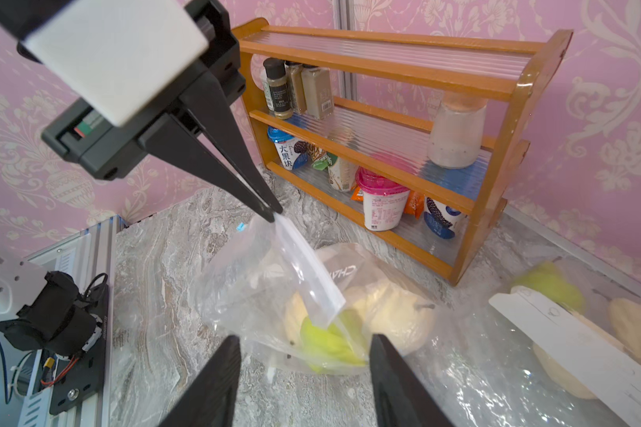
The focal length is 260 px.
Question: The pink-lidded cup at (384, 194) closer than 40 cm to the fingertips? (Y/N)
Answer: Y

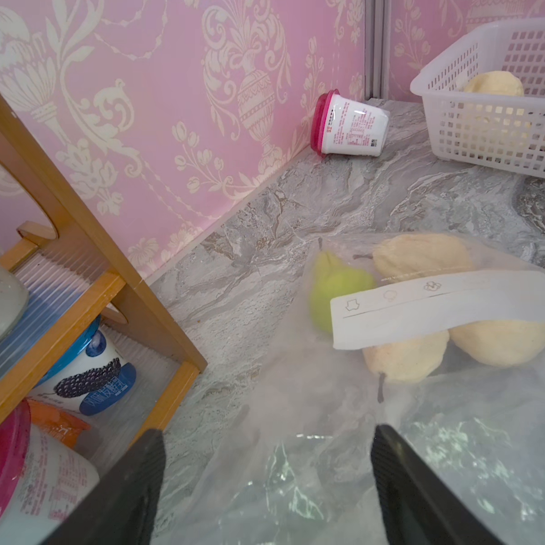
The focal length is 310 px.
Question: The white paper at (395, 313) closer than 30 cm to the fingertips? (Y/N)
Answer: Y

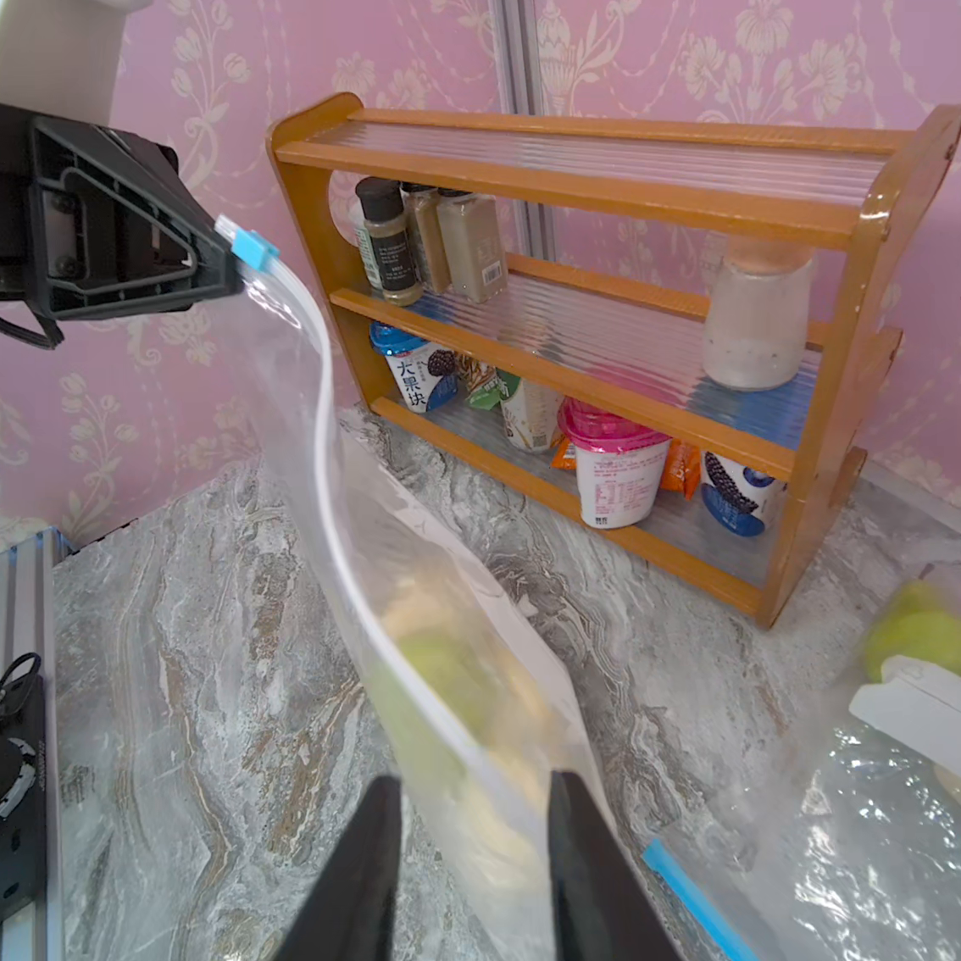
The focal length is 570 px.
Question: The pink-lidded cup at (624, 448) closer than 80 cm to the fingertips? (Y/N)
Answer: Y

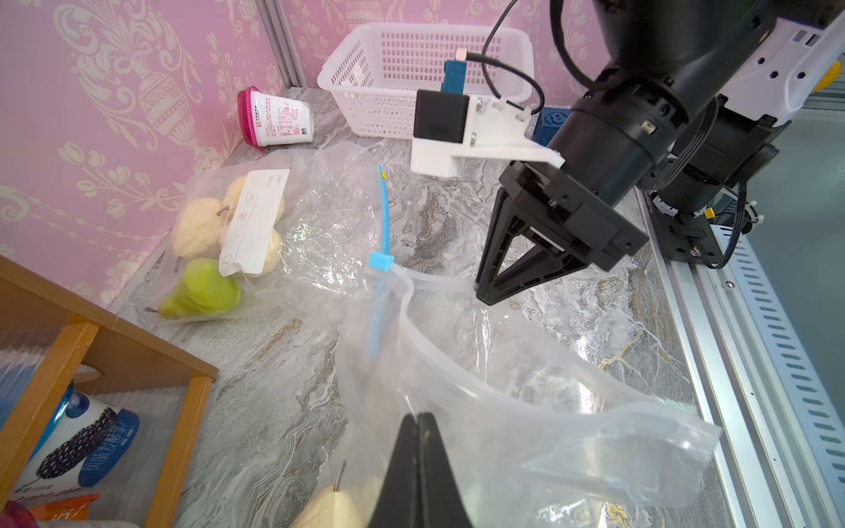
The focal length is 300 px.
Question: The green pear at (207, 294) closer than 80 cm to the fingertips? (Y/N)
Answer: Y

